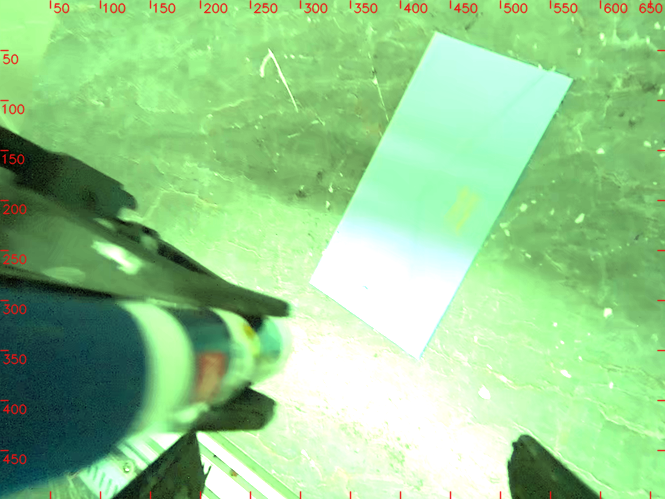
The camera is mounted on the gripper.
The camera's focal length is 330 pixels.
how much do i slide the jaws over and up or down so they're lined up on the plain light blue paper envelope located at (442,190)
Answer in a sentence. To line the gripper up with the plain light blue paper envelope located at (442,190), it should move 70 millimeters to the right and 17 millimeters up.
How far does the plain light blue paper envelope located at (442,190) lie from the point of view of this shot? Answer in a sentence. In this image, the depth of the plain light blue paper envelope located at (442,190) is roughly 259 millimeters.
